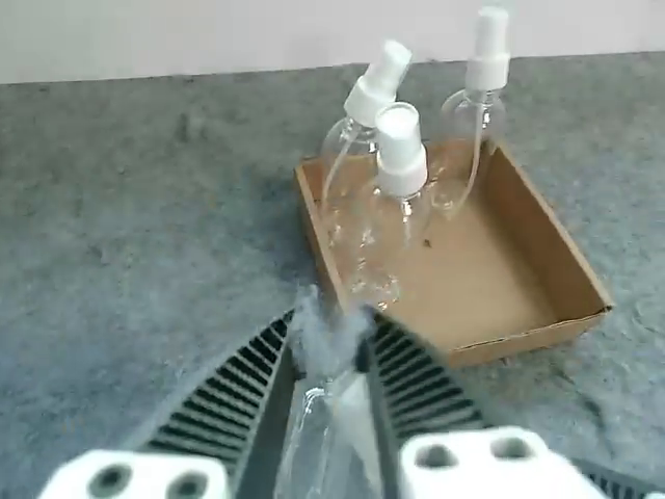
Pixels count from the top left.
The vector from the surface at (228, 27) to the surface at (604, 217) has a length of 34 centimeters.
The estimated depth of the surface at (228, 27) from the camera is 40 centimeters.
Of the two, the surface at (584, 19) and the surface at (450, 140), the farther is the surface at (584, 19).
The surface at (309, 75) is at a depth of 42 centimeters.
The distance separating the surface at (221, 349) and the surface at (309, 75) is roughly 26 centimeters.
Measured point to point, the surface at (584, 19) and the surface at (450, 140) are 27 centimeters apart.
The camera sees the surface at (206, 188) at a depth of 35 centimeters.
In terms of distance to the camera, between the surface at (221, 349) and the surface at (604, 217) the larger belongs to the surface at (604, 217).
